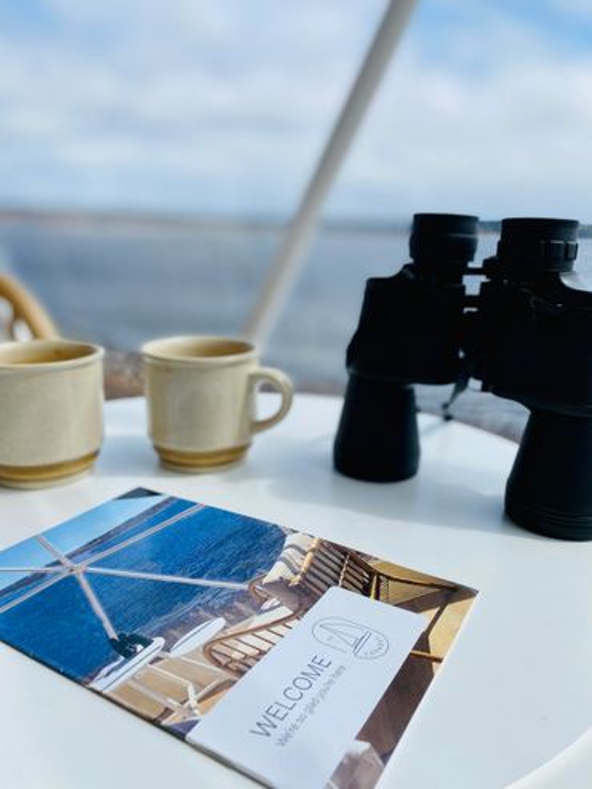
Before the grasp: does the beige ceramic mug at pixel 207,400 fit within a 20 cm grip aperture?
yes

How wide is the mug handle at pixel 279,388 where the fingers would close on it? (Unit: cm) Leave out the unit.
3.1

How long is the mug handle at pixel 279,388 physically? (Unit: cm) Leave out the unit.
4.3

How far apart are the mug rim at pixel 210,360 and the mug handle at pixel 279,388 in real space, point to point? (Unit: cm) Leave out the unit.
6.0

